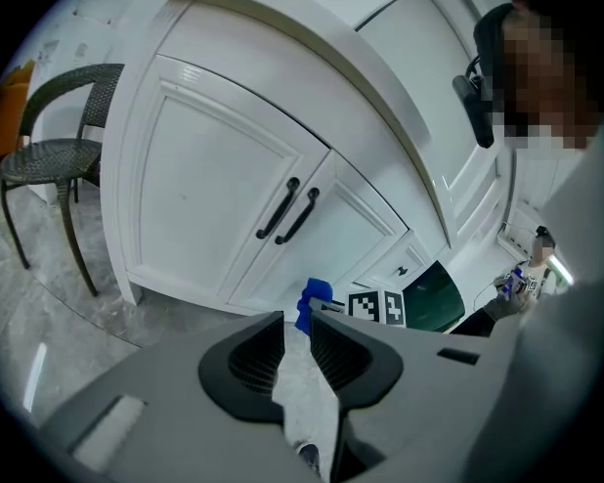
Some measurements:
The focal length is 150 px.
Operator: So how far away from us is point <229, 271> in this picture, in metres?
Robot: Roughly 0.305 m
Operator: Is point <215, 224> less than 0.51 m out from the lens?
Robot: Yes
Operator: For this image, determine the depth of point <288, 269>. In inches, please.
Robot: Roughly 13.3 in
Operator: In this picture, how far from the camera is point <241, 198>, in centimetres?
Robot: Roughly 21.9 cm
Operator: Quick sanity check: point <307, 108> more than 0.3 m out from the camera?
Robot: No
